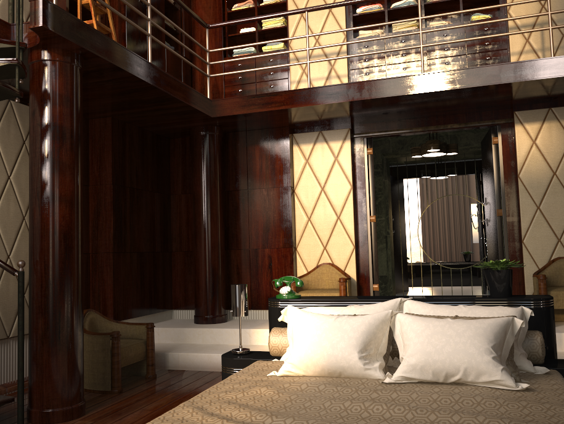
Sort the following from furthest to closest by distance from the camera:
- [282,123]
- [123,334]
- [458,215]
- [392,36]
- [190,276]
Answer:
1. [458,215]
2. [190,276]
3. [282,123]
4. [392,36]
5. [123,334]

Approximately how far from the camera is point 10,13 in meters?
3.34

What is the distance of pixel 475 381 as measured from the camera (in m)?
2.15

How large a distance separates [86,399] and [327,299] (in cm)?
182

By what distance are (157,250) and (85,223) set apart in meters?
0.89

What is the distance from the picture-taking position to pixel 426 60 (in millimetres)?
5298

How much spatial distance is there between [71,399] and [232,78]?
12.4 feet

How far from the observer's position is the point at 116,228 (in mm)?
4872

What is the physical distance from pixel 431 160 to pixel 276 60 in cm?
253

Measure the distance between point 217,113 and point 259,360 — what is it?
273 cm

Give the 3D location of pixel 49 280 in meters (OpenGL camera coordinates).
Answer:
(-1.36, -0.40, -3.18)

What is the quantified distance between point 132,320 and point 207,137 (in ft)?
6.19

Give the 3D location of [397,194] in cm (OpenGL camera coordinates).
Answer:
(151, 23, -712)

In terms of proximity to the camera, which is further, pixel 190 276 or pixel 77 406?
pixel 190 276

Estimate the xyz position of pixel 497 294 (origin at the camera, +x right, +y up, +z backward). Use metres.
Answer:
(1.15, -0.44, -2.92)

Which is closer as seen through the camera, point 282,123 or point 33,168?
point 33,168

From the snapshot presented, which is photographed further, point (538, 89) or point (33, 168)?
point (538, 89)

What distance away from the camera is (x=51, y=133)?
325cm

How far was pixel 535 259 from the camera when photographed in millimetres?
4837

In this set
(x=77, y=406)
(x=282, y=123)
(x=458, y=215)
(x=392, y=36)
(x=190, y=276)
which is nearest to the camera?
(x=77, y=406)

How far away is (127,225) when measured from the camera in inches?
198

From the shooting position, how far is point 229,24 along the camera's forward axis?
5.10m

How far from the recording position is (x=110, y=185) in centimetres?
486
